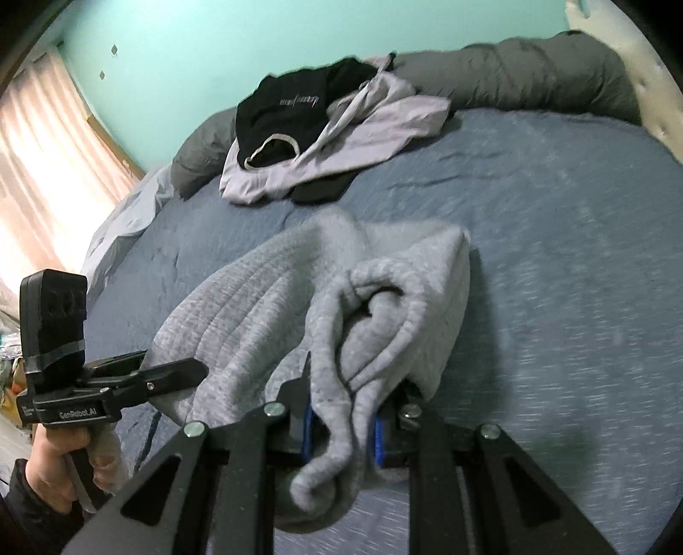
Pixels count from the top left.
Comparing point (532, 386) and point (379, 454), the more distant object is point (532, 386).
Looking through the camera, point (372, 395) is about 0.09 m away.
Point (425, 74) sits 0.47 m from the camera.
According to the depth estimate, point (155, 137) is 1.10 m from the camera.
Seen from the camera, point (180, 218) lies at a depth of 0.77 m.
